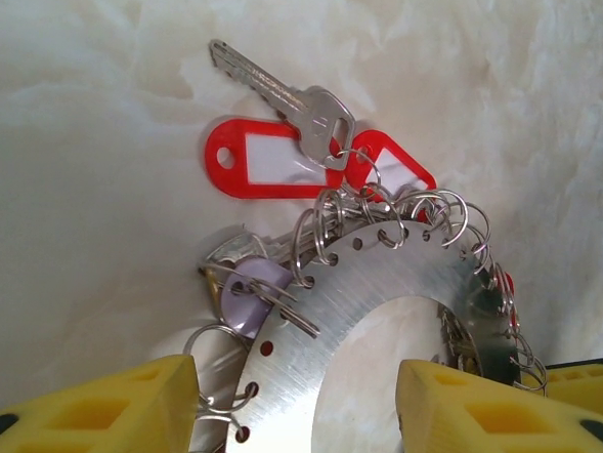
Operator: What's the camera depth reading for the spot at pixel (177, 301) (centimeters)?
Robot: 10.4 cm
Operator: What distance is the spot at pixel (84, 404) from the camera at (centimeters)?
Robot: 7.0 cm
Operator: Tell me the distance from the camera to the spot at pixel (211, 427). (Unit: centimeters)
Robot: 11.1 cm
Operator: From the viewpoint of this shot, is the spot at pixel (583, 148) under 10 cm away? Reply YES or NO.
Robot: NO
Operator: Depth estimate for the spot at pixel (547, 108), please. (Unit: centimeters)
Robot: 23.4 cm
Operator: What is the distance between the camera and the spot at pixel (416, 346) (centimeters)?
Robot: 16.6 cm
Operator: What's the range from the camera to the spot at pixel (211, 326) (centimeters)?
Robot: 11.0 cm
